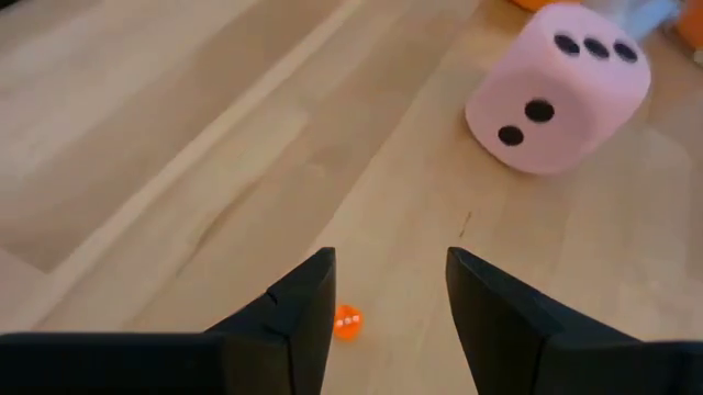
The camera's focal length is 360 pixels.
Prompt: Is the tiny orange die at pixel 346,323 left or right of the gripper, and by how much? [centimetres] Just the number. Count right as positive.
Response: -1.5

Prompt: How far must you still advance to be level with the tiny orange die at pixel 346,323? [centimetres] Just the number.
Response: 5.3

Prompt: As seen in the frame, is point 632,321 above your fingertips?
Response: no

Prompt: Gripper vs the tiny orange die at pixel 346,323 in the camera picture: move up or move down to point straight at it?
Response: down

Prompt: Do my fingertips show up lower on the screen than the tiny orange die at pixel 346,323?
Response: no

